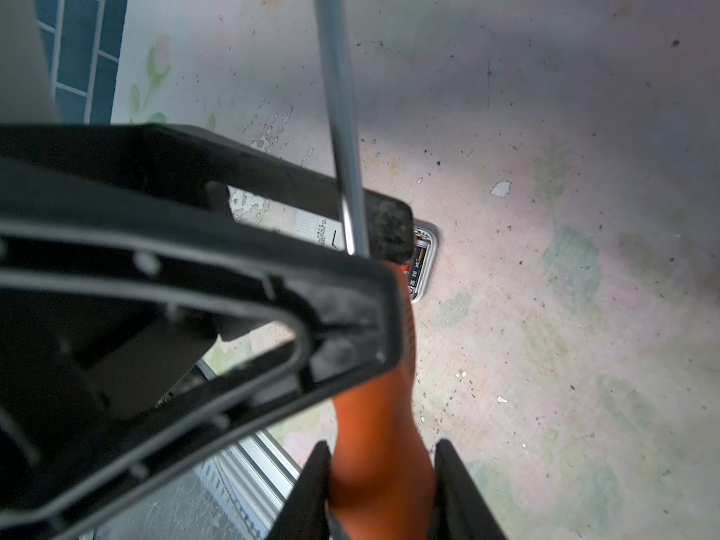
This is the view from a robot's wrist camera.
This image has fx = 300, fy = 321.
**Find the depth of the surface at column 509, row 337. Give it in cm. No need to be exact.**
about 20 centimetres

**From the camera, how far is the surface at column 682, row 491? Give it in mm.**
about 156 millimetres

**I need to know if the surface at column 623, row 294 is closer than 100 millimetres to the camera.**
no

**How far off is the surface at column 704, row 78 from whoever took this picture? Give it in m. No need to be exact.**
about 0.15 metres

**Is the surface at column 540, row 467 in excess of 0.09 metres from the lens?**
yes

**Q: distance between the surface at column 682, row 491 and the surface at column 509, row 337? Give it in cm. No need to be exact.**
about 12 centimetres

